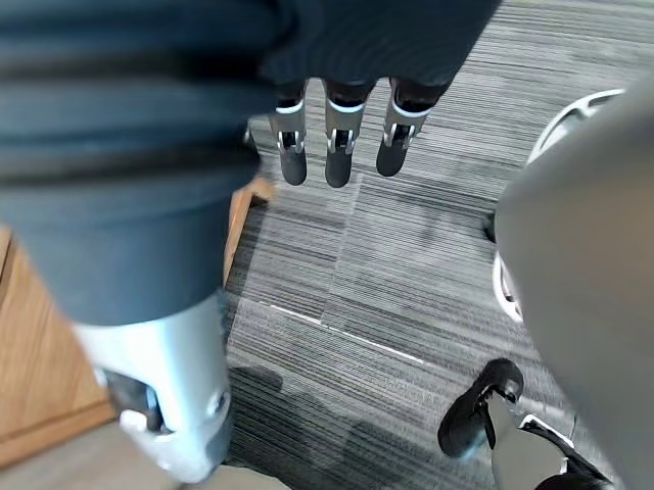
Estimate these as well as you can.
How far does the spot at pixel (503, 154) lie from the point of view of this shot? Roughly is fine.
57 cm

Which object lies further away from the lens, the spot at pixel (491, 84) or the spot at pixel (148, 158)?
The spot at pixel (491, 84)

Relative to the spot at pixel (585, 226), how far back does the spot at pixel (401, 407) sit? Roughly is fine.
43 cm

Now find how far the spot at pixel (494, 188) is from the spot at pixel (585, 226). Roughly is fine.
50 cm

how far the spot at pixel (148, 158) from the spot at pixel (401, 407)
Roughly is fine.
61 cm

